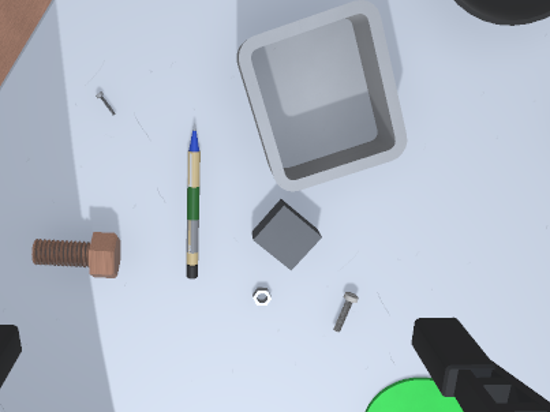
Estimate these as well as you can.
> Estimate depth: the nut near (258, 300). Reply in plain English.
The nut near (258, 300) lies at roughly 43.2 centimetres from the camera.
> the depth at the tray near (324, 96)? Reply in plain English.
The z-distance from the camera to the tray near (324, 96) is 39.8 centimetres.
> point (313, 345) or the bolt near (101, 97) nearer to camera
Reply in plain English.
Comparing point (313, 345) and the bolt near (101, 97), the smaller distance from the camera belongs to the bolt near (101, 97).
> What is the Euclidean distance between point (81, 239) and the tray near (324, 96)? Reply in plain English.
The direct distance between point (81, 239) and the tray near (324, 96) works out to 20.9 centimetres.
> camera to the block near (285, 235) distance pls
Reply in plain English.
The block near (285, 235) is at a depth of 40.3 centimetres.
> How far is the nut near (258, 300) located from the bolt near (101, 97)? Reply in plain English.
The bolt near (101, 97) lies at a distance from the nut near (258, 300) of about 19.2 centimetres.
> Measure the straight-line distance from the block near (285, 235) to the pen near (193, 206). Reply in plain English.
The distance from the block near (285, 235) to the pen near (193, 206) is 7.1 centimetres.
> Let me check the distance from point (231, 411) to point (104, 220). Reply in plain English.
The actual distance between point (231, 411) and point (104, 220) is close to 19.6 centimetres.
